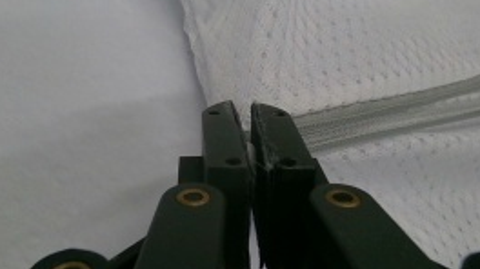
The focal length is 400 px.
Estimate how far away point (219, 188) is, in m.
0.08
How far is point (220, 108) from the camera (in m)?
0.11
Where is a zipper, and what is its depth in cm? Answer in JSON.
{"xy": [435, 104], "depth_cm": 21.5}
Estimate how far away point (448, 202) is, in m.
0.19
